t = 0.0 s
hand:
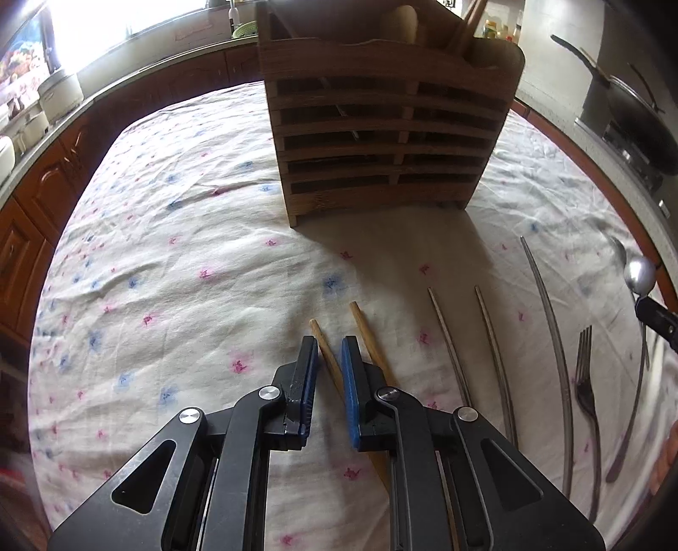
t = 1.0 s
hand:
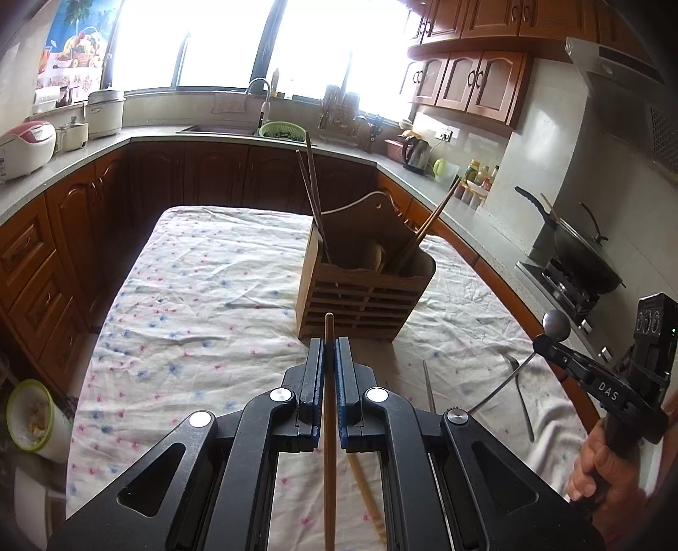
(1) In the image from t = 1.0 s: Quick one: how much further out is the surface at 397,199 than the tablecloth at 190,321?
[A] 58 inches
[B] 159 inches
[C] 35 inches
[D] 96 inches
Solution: C
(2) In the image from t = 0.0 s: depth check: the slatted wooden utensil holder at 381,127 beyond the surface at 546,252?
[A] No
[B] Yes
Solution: A
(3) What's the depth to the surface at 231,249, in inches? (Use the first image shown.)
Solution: 6 inches
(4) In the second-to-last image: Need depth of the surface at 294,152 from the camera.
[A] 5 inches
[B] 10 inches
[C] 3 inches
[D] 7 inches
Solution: A
